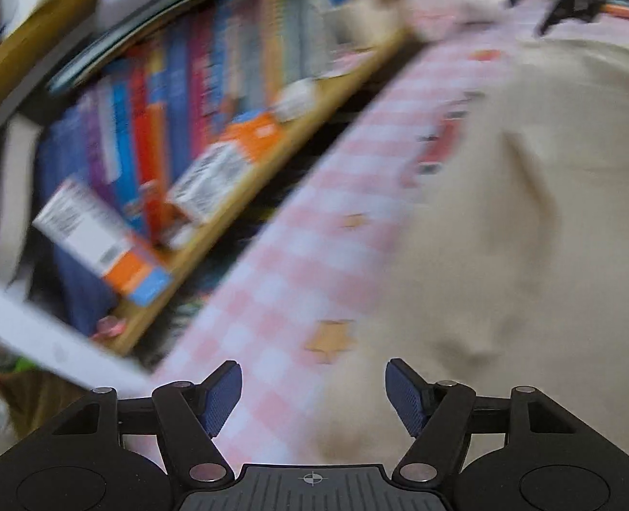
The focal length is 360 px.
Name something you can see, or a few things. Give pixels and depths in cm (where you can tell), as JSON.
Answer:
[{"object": "bookshelf", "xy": [160, 151], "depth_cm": 37.5}, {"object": "cream garment", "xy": [530, 237]}, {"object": "pink checked tablecloth", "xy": [275, 286], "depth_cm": 32.6}]

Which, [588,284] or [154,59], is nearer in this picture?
[588,284]

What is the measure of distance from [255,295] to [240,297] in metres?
0.02

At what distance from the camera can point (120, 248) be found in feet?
1.03

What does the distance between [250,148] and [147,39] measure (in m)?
0.19

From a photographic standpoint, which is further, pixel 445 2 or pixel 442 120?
pixel 445 2

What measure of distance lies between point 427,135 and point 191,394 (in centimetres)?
33.6

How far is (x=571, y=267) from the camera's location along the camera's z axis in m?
0.19

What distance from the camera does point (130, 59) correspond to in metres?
0.32

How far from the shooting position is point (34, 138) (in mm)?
269

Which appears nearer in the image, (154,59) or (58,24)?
(58,24)

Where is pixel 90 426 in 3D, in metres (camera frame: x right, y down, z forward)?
(-0.058, 0.043, 0.073)

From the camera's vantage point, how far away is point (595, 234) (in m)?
0.19

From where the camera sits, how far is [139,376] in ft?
1.12

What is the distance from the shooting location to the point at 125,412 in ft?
0.26

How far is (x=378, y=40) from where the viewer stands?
1.544 ft

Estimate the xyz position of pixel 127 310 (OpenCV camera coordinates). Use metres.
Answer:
(-0.204, 0.057, 0.354)

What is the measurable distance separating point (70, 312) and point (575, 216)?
0.49m
